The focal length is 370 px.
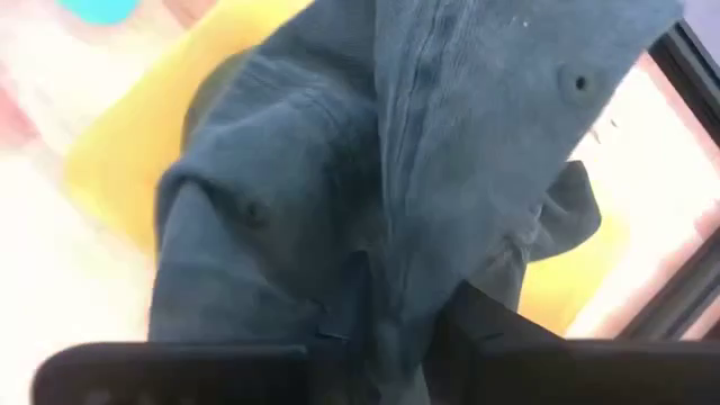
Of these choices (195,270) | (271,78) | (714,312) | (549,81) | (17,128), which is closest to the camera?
(549,81)

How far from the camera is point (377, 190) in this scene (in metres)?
0.115

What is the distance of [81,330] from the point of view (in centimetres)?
22.7

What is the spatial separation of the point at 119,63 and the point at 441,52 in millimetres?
235

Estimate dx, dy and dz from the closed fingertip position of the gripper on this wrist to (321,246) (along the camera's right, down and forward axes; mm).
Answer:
(-22, -5, 8)

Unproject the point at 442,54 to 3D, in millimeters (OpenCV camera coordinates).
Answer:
(20, -36, 86)

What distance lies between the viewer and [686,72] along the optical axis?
29.3 cm

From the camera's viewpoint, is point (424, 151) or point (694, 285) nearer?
point (424, 151)

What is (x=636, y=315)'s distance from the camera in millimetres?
290

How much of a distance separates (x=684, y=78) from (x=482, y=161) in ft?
1.091

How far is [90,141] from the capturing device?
0.230 meters

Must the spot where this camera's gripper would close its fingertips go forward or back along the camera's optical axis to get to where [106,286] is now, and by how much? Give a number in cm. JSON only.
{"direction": "forward", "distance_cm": 12.0}

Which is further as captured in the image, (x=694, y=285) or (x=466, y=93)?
(x=694, y=285)

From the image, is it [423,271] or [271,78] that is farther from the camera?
[271,78]

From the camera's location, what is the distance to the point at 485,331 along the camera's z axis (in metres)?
0.062

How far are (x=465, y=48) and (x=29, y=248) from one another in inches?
10.79

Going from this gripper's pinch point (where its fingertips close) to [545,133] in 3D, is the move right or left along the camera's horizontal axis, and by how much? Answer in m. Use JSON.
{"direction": "right", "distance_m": 0.033}

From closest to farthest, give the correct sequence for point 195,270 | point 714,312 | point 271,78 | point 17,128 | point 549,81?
point 549,81
point 195,270
point 271,78
point 17,128
point 714,312

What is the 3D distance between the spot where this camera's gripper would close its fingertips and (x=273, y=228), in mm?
38

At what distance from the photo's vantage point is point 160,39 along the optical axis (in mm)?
238

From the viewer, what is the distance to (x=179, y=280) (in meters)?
0.104

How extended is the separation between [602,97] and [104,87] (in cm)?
27.0

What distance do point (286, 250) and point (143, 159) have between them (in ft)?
0.569

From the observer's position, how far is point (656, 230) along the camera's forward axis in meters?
0.296

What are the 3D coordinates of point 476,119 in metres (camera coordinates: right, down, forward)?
(0.027, -0.020, 0.084)

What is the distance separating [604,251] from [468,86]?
0.896 feet

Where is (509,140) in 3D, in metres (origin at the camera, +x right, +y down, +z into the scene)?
(0.035, -0.015, 0.084)
